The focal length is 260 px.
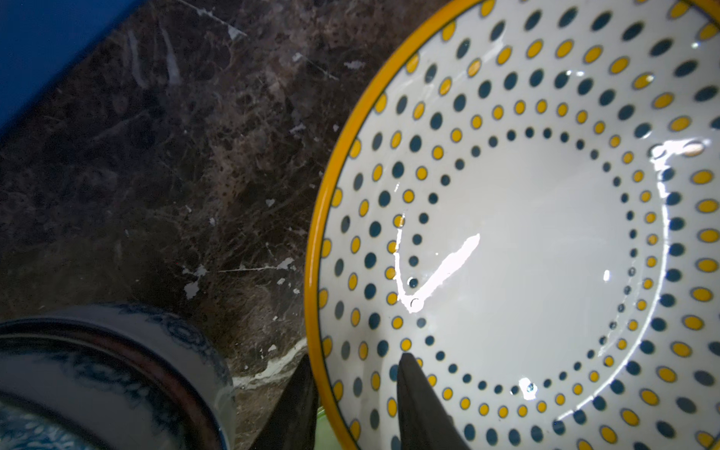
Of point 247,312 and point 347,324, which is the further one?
point 247,312

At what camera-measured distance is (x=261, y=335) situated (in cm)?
15.6

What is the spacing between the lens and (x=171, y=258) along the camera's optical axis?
0.143 meters

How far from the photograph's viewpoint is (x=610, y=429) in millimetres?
125

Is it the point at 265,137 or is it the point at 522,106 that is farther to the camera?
the point at 265,137

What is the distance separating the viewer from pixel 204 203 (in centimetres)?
13.9

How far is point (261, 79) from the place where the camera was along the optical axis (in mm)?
128

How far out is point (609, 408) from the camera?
0.415 feet

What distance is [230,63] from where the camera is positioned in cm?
12.6

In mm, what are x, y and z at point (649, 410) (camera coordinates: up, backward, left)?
(-83, -124, -138)

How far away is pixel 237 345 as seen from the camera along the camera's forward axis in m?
0.156

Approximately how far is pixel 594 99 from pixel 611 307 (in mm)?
93

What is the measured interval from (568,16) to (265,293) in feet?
0.585

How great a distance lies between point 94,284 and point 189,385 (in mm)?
103

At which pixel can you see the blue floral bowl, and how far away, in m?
(113, 371), 0.081 m

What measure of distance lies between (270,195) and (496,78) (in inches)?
4.55

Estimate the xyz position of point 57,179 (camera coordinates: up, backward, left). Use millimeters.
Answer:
(22, -132, 158)

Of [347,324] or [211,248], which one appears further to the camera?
[211,248]
